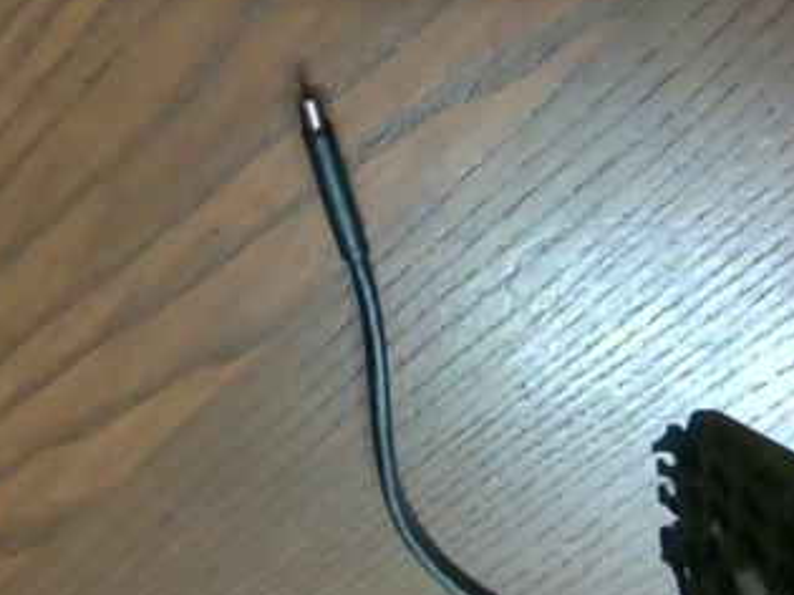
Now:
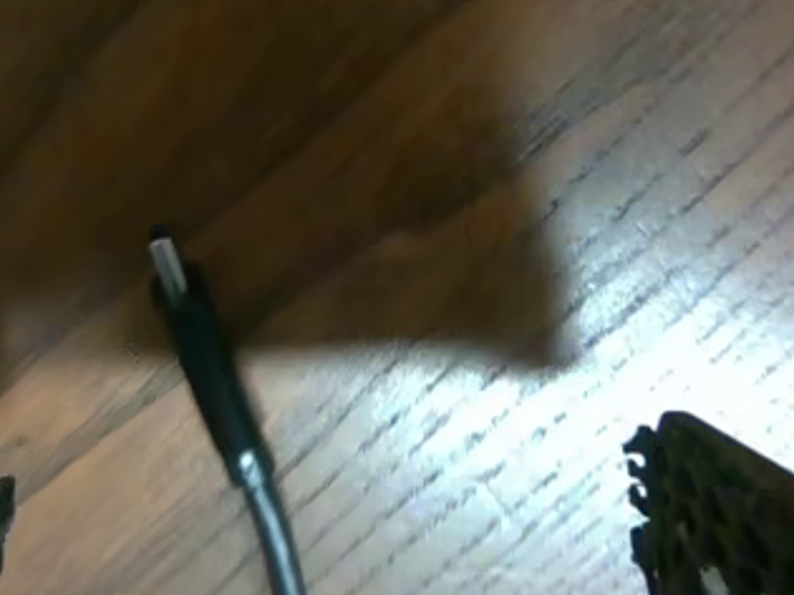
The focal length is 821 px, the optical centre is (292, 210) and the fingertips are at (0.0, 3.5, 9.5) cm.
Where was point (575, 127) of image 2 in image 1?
[567, 44]
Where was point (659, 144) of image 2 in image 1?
[623, 58]
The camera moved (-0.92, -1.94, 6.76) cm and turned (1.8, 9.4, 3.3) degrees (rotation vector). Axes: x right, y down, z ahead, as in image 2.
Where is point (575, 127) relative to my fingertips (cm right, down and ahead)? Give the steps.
In image 1: (567, 44)
Lens distortion: small
Without the rotation = (567, 44) rotated by (-1.8, -9.4, -3.3) degrees = (414, 66)
Parallax in x = 414 - 575 = -161 px
Pixels from centre = 414 - 292 = 122 px
Depth = (focal length · move right - pixels from centre · move ahead) / parallax = (821 · (-0.92) - 122 · 6.76) / (-161) = (-755.32 - 824.72) / (-161) = -1580.04 / (-161) = 9.8 cm
Right of the camera = (x - centre x) · depth / focal length = (575 - 292) · 9.8 / 821 = 3.4 cm
Down from the camera = (y - centre y) · depth / focal length = (127 - 210) · 9.8 / 821 = -1.0 cm
From the fingertips = (right, down, depth) - fingertips = (3.4, -1.0, 9.8) - (0.0, 3.5, 9.5) = (3.4, -4.5, 0.3) cm
Between the fingers? no
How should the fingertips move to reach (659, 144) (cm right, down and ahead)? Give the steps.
In image 1: (623, 58)
Lens distortion: small
Without the rotation = (623, 58) rotated by (-1.8, -9.4, -3.3) degrees = (466, 77)
Parallax in x = 466 - 659 = -193 px
Pixels from centre = 466 - 292 = 174 px
Depth = (focal length · move right - pixels from centre · move ahead) / parallax = (821 · (-0.92) - 174 · 6.76) / (-193) = (-755.32 - 1176.24) / (-193) = -1931.56 / (-193) = 10.0 cm
Right of the camera = (x - centre x) · depth / focal length = (659 - 292) · 10.0 / 821 = 4.5 cm
Down from the camera = (y - centre y) · depth / focal length = (144 - 210) · 10.0 / 821 = -0.8 cm
From the fingertips = (right, down, depth) - fingertips = (4.5, -0.8, 10.0) - (0.0, 3.5, 9.5) = (4.5, -4.3, 0.5) cm
Between the fingers? no
